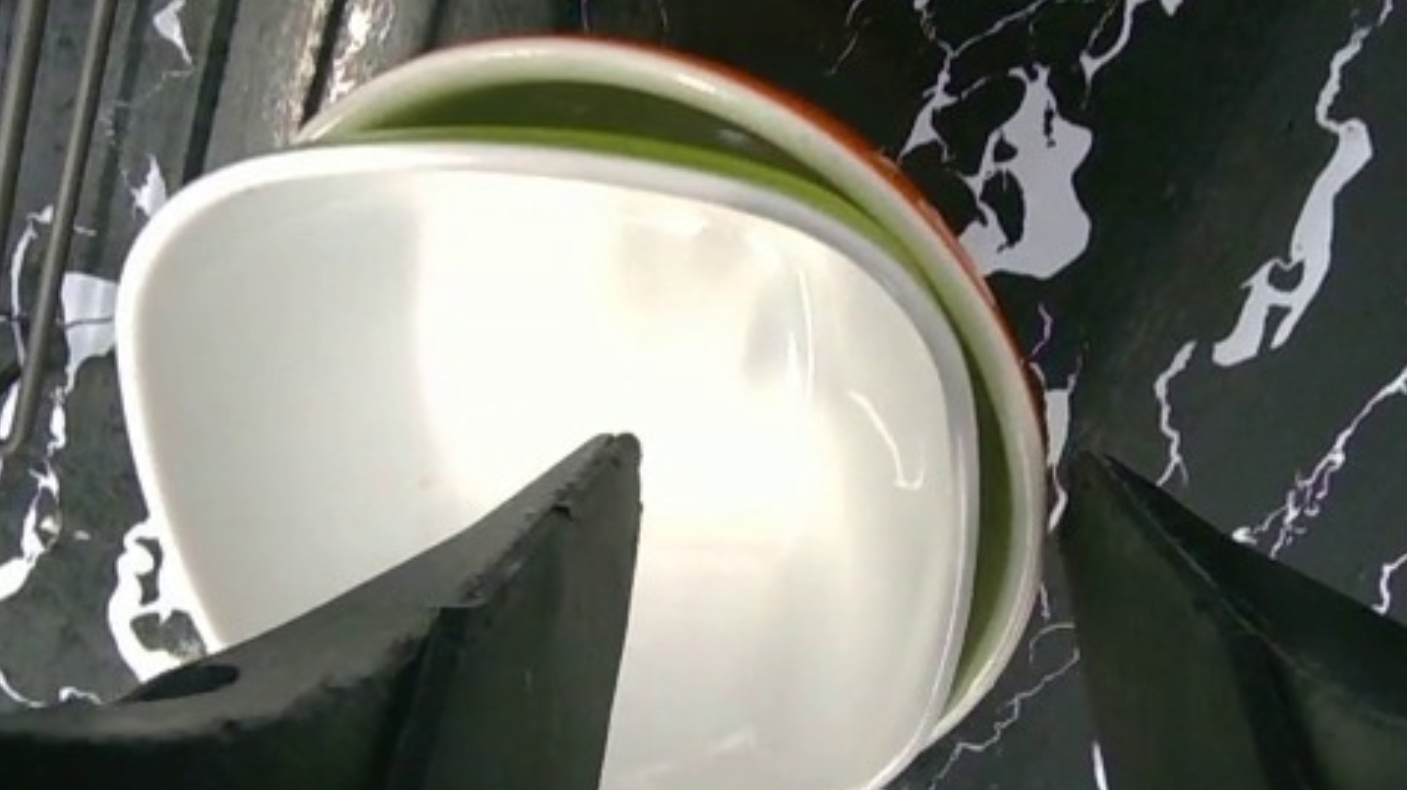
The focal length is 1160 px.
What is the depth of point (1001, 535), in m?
0.145
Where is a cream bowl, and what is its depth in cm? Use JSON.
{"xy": [491, 458], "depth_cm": 17.1}
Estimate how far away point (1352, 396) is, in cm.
23.2
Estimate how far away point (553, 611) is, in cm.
11.0
